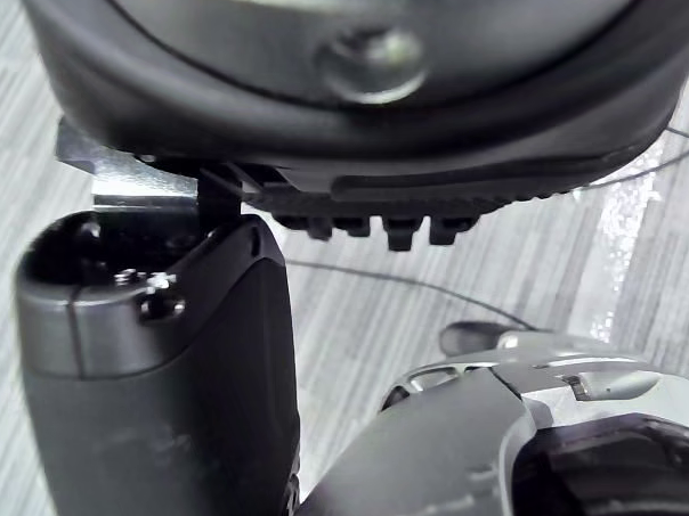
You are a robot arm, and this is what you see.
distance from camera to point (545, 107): 49mm.
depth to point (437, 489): 67mm.
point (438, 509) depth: 64mm.
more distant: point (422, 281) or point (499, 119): Point (422, 281).
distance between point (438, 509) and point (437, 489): 4mm.
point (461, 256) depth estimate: 581mm.
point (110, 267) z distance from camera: 60mm.
